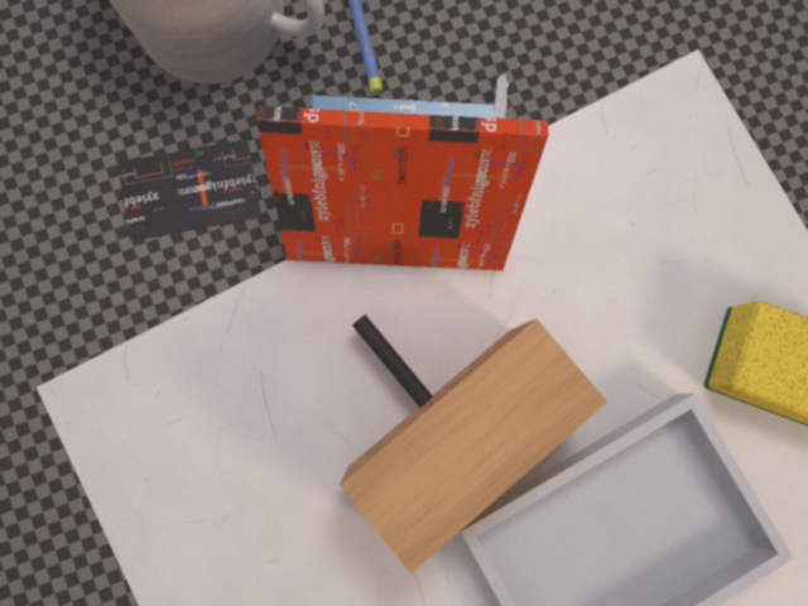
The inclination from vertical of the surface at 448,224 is 21°.
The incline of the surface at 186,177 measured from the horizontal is 0°.
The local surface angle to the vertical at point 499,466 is 90°.
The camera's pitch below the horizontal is 83°.
